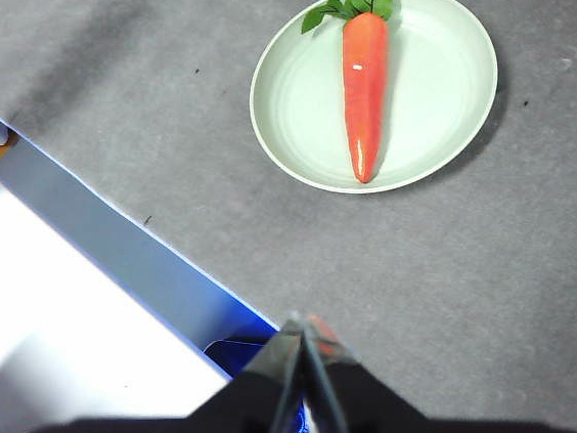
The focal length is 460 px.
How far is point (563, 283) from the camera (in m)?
0.314
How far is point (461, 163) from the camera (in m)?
0.360
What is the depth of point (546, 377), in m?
0.299
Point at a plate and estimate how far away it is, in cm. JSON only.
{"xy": [433, 96], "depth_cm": 38.0}
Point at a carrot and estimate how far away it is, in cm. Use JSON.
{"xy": [363, 92], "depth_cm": 36.3}
